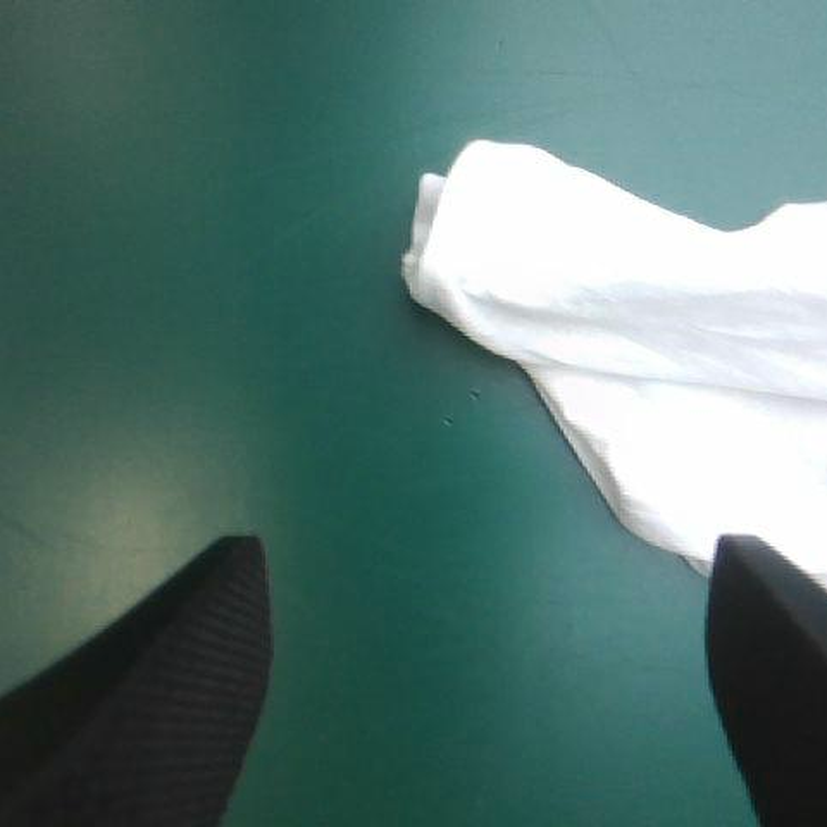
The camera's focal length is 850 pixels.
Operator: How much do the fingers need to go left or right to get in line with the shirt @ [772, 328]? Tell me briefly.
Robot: It's 3.7 in to the right.
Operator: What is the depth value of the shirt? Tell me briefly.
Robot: 11.0 in from the camera.
